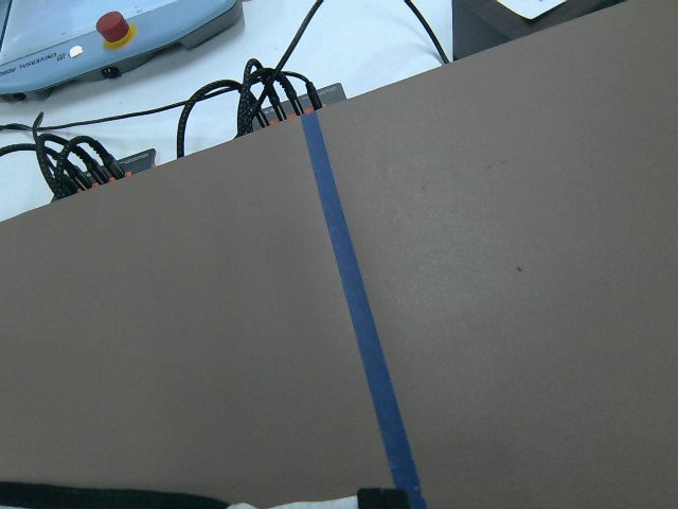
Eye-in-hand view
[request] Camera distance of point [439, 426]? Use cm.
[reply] Somewhere near 20.3 centimeters.
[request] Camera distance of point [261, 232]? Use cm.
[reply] Somewhere near 26.6 centimeters.
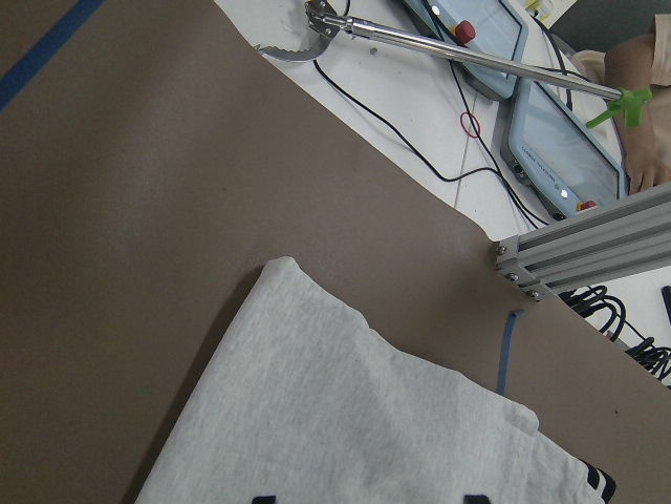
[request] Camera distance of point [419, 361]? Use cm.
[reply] Somewhere near 35.9 centimeters.
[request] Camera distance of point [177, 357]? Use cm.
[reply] Somewhere near 26.2 centimeters.
